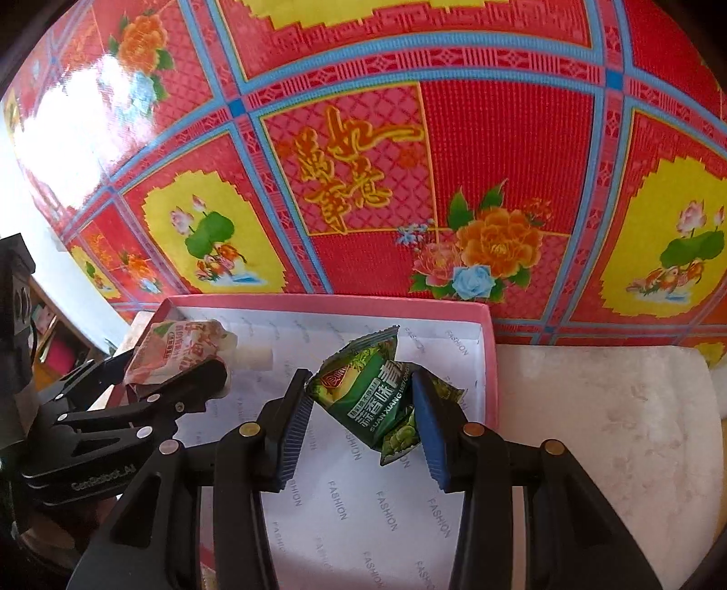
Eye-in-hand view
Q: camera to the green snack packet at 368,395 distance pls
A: I'd say 4.1 in.
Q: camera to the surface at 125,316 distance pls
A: I'd say 13.4 in.
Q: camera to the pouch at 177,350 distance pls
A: I'd say 5.4 in.
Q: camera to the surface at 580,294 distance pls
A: I'd say 4.7 in.
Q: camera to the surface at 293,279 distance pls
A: I'd say 6.8 in.
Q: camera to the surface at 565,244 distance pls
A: I'd say 4.1 in.
